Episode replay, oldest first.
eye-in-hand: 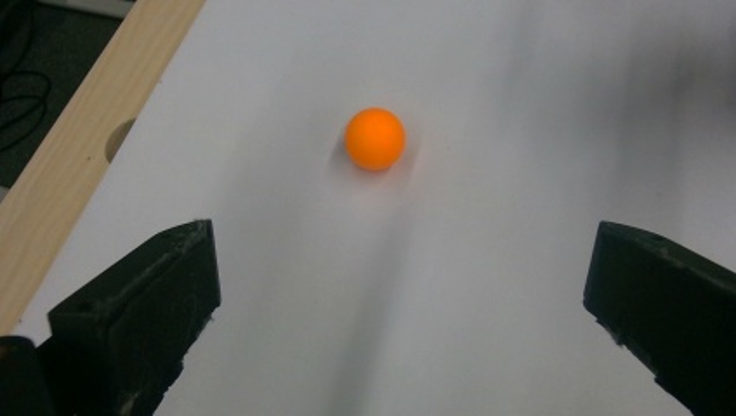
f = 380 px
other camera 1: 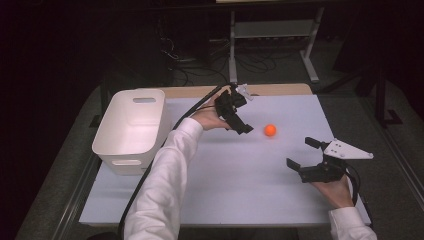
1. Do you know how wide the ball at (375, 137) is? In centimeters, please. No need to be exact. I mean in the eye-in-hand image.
4
